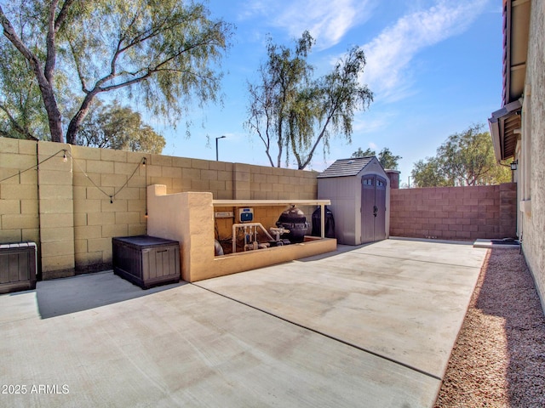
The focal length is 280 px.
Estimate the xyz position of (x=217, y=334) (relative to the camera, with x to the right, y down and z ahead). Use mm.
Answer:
(-524, 1248, 2691)

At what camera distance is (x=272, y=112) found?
15.5 m

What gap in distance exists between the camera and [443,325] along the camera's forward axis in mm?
2842

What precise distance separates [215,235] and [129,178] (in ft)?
7.25

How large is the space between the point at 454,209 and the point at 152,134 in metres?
17.4

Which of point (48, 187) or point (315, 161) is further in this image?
point (315, 161)

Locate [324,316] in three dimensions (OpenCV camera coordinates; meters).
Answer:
(0.57, 1.24, 3.10)

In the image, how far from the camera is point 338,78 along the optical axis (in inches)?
594

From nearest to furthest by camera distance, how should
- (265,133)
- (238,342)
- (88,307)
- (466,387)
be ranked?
(466,387) → (238,342) → (88,307) → (265,133)

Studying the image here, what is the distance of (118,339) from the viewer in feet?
8.54

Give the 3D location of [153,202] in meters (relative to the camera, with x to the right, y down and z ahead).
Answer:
(-2.31, -0.02, 5.49)

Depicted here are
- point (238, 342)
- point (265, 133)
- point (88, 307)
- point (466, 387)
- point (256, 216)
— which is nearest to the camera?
point (466, 387)

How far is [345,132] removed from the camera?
48.6 ft

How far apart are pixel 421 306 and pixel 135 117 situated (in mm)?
18952

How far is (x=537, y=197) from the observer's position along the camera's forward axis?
11.1 ft

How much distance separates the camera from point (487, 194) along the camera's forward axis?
913 centimetres

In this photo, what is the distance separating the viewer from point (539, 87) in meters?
3.11

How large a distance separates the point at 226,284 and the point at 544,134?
4292 millimetres

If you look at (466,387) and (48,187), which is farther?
(48,187)

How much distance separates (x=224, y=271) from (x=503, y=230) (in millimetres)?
9008

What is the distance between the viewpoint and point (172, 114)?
9617mm

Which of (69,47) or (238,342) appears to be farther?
(69,47)

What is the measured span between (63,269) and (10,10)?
27.3 feet
